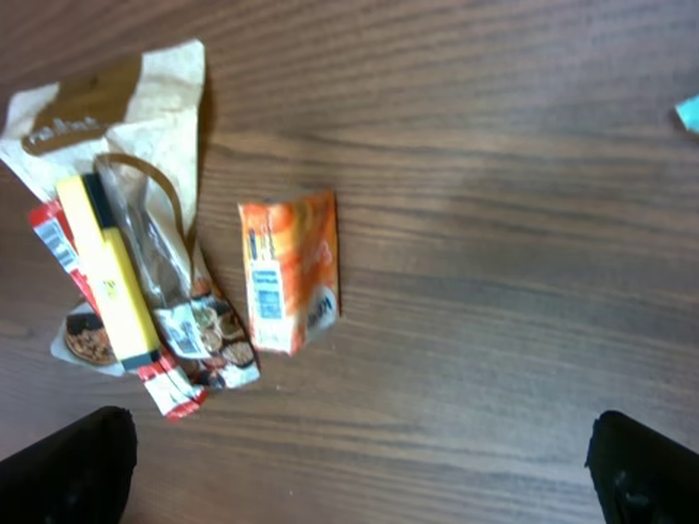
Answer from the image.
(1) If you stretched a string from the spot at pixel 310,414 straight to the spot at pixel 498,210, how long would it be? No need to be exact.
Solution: 176 mm
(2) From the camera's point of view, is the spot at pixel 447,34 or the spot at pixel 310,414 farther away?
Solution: the spot at pixel 310,414
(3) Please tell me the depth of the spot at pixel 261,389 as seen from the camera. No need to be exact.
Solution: 317 mm
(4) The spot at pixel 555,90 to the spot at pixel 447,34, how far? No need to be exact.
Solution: 54 mm
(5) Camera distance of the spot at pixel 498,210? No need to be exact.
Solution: 218 mm
